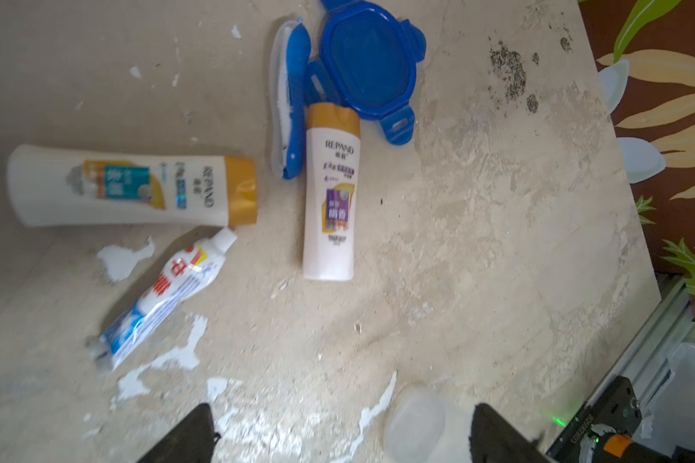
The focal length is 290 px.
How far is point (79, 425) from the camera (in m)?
0.173
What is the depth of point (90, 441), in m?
0.175
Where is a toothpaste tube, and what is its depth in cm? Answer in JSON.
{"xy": [193, 266], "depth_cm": 18.4}
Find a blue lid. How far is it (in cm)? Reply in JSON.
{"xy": [372, 47], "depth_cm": 24.2}
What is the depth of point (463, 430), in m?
0.285
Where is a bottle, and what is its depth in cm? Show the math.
Position in the image: (332, 137)
Edge pixels: (328, 280), (334, 104)
Span in pixels = sqrt((334 - 328)**2 + (280 - 104)**2) = 176 px
Real span ~ 11.9 cm
Distance from the camera = focal length * real span / span in pixels = 290 * 11.9 / 176 = 19.6 cm
